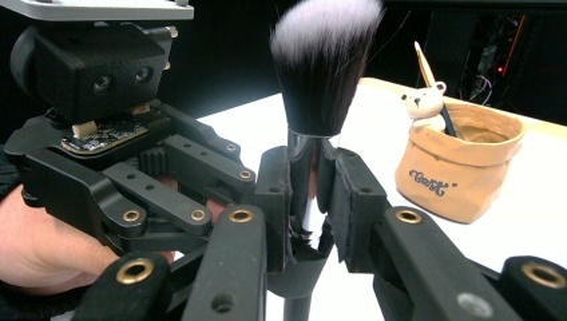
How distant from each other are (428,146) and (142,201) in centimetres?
20.5

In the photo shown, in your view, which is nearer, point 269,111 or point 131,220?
point 131,220

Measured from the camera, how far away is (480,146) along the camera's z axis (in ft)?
0.651

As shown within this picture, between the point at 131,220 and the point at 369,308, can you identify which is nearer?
the point at 131,220

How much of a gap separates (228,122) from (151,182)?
0.348 metres

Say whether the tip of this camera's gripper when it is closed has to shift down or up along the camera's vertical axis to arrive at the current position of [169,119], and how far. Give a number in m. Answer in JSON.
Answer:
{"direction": "up", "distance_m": 0.028}

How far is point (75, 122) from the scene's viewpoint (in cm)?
11.9

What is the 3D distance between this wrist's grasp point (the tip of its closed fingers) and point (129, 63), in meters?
0.089

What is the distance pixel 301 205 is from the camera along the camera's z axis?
0.293 ft

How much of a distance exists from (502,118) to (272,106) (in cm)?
33.0

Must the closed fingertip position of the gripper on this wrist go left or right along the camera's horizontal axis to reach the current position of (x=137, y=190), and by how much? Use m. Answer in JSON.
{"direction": "left", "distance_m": 0.064}

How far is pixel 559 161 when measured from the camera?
0.299 metres

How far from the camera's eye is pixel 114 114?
0.142 meters

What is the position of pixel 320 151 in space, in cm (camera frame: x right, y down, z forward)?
(1.0, -0.2, 8.1)

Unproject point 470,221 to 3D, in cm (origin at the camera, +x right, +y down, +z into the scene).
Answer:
(15.2, 5.0, 23.5)

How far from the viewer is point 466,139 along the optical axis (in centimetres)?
25.8

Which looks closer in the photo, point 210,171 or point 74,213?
point 74,213

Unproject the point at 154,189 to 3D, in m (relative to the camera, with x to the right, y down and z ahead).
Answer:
(-0.049, 0.011, 0.111)

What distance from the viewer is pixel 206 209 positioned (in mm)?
108

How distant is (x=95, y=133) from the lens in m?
0.127

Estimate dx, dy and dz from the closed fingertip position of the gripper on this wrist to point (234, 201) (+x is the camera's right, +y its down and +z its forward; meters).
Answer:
(-0.032, 0.013, 0.024)

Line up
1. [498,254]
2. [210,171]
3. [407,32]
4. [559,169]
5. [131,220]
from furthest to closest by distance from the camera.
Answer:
[407,32], [559,169], [498,254], [210,171], [131,220]

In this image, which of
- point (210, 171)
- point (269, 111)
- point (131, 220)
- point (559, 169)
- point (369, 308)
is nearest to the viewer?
point (131, 220)

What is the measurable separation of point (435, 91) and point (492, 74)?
1.857 meters

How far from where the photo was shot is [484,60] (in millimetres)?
1624

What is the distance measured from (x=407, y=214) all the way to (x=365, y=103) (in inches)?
16.96

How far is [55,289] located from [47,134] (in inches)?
3.61
